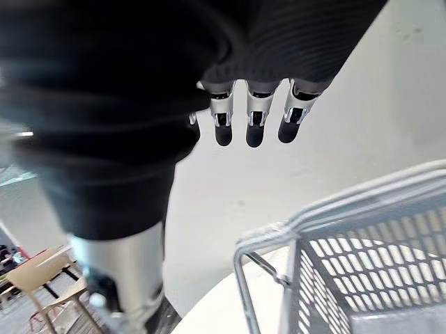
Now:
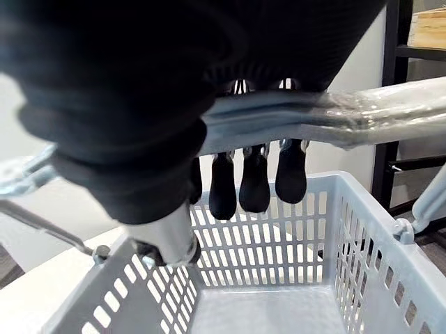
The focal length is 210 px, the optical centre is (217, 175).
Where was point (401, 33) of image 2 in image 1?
out of view
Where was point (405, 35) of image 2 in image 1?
out of view
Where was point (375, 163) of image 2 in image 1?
out of view
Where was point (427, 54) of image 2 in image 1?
out of view
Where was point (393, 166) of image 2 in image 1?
out of view
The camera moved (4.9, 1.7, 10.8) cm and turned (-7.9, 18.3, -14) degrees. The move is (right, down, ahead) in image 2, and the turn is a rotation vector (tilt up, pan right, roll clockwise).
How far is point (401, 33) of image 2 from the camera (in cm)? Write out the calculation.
Same point in image 1: out of view, so can't triangulate
Depth ~ 62.2 cm
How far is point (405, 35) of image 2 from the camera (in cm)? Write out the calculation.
Same point in image 1: out of view, so can't triangulate
Depth ~ 62.7 cm
